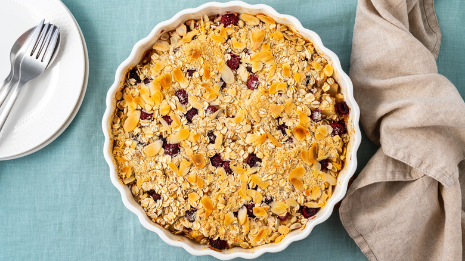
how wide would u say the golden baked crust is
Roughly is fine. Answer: Approximately 253 millimeters
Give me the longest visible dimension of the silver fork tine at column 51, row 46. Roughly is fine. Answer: Approximately 42 millimeters
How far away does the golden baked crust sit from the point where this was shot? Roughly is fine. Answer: Approximately 513 millimeters
